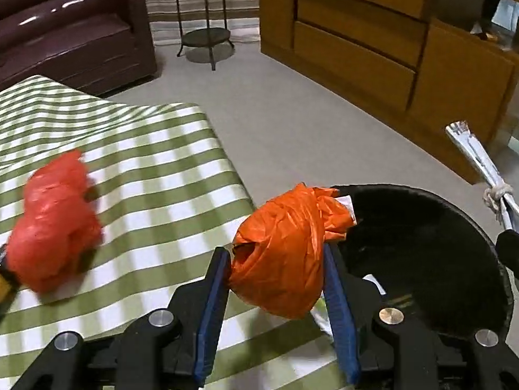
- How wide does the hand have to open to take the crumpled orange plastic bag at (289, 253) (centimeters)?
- 3.1 centimeters
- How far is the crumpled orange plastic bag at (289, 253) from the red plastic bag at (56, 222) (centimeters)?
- 13.4 centimeters
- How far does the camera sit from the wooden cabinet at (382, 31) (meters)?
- 1.059 meters
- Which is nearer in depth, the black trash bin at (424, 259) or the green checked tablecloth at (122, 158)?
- the green checked tablecloth
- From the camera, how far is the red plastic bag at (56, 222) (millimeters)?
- 149 millimeters
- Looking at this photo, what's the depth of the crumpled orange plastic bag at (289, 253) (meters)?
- 0.101 meters
